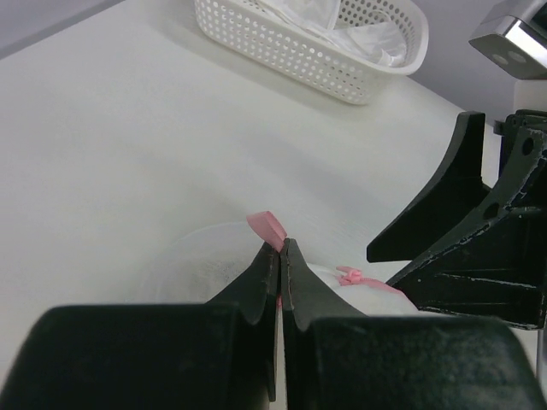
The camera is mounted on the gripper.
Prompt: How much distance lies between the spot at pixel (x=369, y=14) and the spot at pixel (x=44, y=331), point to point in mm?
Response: Roughly 655 mm

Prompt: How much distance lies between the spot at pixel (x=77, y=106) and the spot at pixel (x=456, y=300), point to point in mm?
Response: Roughly 416 mm

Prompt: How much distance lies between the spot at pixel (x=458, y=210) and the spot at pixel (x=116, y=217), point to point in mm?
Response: Roughly 299 mm

